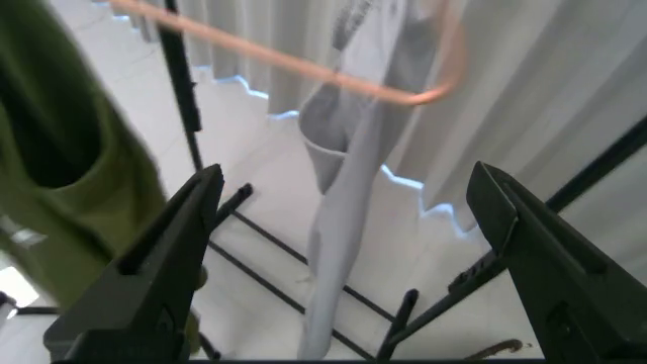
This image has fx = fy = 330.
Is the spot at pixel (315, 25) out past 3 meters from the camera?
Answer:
nope
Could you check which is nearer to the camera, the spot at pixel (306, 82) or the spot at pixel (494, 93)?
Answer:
That's the spot at pixel (494, 93).
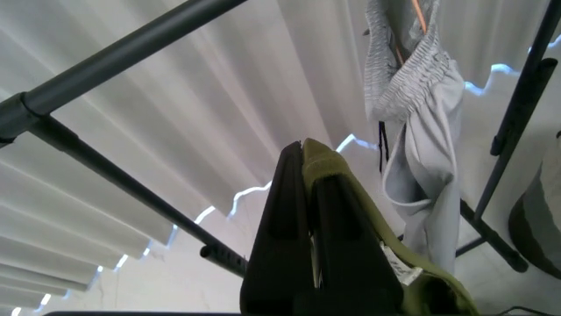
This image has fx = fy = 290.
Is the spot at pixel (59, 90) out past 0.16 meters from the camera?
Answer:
yep
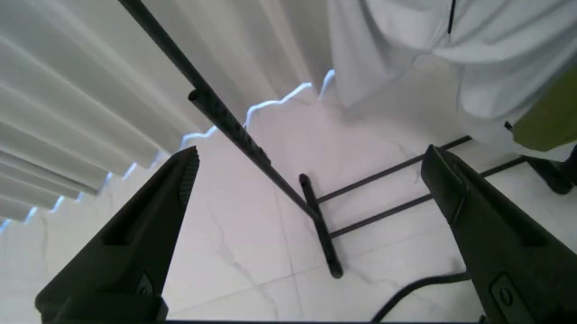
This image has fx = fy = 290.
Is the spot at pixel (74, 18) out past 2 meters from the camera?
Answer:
nope
